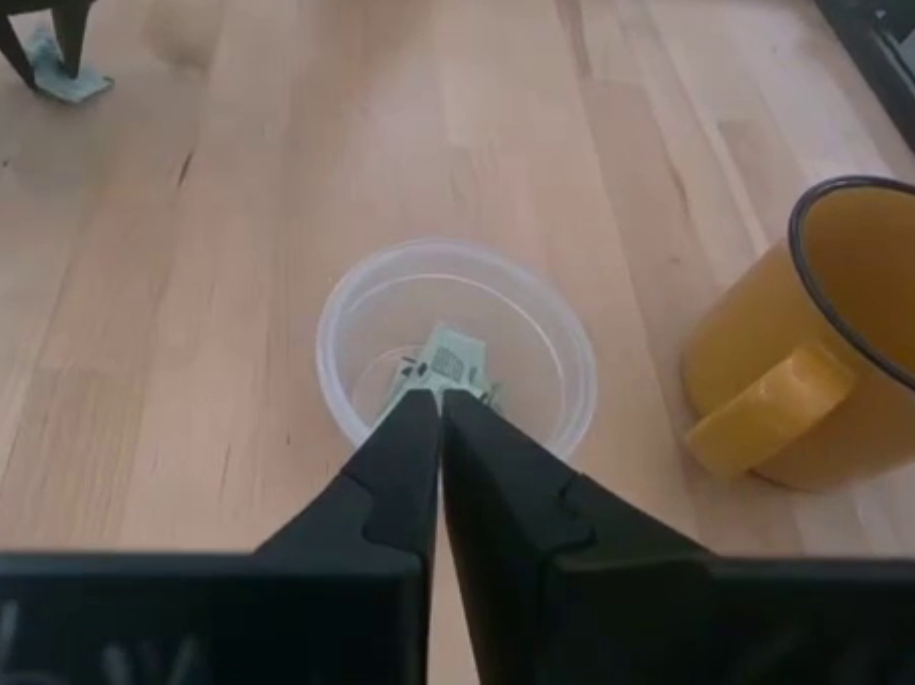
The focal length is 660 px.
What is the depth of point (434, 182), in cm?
36.4
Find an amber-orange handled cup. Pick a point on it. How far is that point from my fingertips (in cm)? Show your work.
Where the fingertips would meet: pixel (434, 433), depth: about 10.9 cm
Amber-orange handled cup: pixel (849, 355), depth: about 22.3 cm
Forward = object depth - fingertip depth = 22.3 - 10.9 = 11.4 cm
Right of the fingertips: about 15.4 cm
Down from the fingertips: about -0.7 cm
Distance = sqrt(forward^2 + right^2 + down^2) = sqrt(11.4^2 + 15.4^2 + (-0.7)^2) = 19.2 cm
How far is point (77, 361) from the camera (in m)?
0.272
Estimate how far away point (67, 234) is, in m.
0.307
